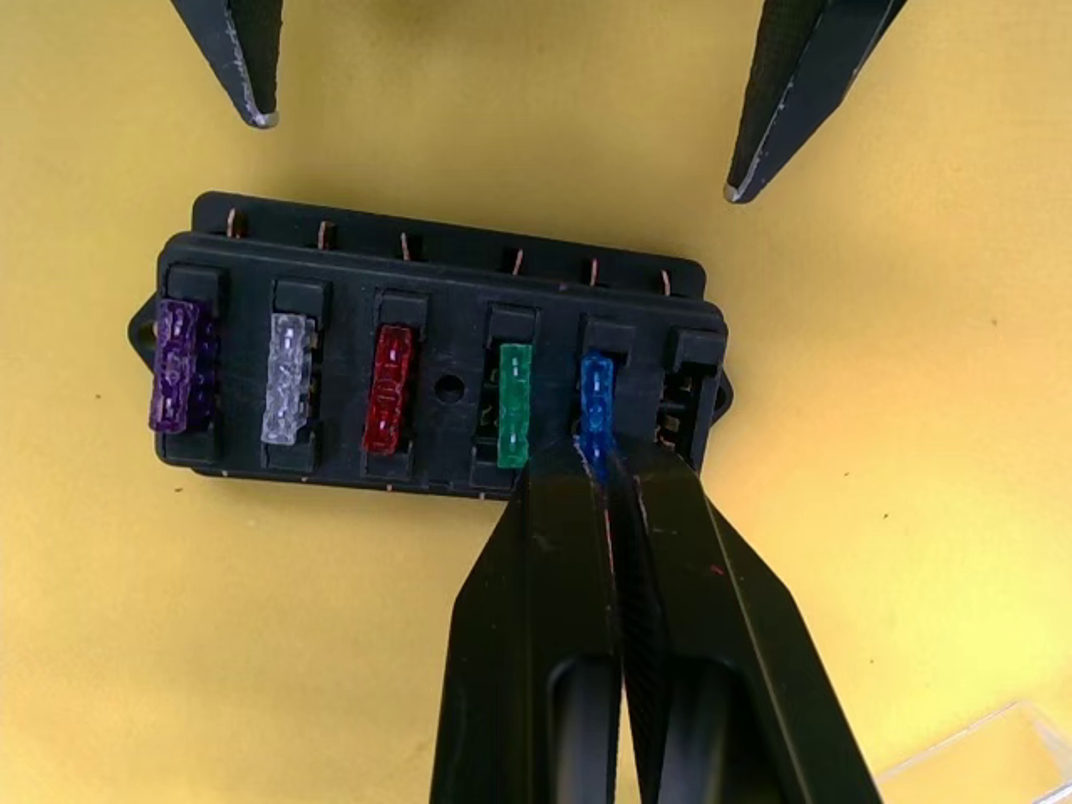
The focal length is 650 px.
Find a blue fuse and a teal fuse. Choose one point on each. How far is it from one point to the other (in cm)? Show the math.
Blue fuse: pixel (597, 369), depth ≈ 10.3 cm
Teal fuse: pixel (515, 355), depth ≈ 10.0 cm
Offset across the image ≈ 1.3 cm
Depth offset = 10.3 - 10.0 = 0.3 cm
Straight-line distance = √(offset across the image² + depth offset²) = √(1.3² + 0.3²) = 1.3 cm
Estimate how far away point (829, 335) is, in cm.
13.2
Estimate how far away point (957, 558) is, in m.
0.143
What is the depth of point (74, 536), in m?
0.127
